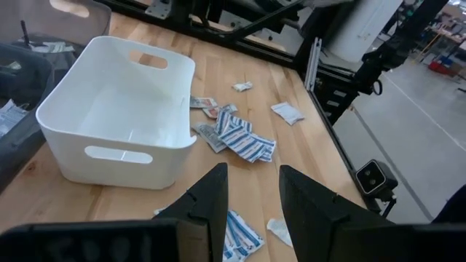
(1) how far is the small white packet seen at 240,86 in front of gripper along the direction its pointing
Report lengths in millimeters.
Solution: 418 mm.
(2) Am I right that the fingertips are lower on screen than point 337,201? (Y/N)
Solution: N.
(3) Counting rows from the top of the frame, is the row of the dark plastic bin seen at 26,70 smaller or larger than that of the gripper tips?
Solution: Smaller.
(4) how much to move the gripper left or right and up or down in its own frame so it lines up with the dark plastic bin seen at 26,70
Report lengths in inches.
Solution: 9.2 in left, then 1.3 in up.
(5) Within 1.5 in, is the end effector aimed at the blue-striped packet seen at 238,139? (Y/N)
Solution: N.
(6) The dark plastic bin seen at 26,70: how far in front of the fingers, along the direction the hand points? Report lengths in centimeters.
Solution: 16.0 cm.
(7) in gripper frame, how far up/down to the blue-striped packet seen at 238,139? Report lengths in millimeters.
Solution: 79 mm down.
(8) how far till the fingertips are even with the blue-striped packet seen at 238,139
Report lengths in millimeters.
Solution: 247 mm.
